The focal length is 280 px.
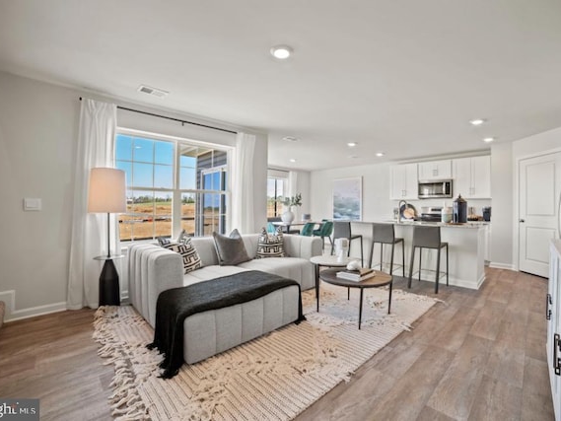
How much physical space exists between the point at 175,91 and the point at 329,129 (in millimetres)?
2420

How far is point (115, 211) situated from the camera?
2.91 m

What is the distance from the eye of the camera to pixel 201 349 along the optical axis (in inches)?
79.2

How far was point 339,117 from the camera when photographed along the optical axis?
391 centimetres

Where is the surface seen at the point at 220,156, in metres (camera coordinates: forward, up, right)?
(4.38, 0.85, -0.93)

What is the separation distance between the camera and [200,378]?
6.01 feet

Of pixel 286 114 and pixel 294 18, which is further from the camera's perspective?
pixel 286 114

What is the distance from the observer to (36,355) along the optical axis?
6.98 feet

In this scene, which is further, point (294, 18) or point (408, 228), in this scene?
point (408, 228)

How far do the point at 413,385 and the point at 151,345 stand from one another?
192 cm

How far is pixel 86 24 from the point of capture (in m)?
1.97

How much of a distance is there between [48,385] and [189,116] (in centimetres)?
320

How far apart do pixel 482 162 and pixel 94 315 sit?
6970mm

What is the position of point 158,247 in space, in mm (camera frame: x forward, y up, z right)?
(2751, -366, -1192)

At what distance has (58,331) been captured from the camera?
2516mm

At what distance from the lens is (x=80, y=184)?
3.02 meters

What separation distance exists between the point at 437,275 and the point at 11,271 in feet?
15.8

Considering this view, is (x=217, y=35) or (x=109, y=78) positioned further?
(x=109, y=78)

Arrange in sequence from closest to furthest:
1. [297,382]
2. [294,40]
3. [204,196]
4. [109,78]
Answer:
[297,382] < [294,40] < [109,78] < [204,196]

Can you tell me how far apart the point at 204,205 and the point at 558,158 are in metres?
5.48

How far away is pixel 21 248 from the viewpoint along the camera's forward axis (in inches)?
110

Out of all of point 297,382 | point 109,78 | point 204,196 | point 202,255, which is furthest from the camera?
point 204,196

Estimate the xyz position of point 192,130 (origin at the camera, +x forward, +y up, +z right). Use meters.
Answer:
(3.95, 1.13, -1.23)
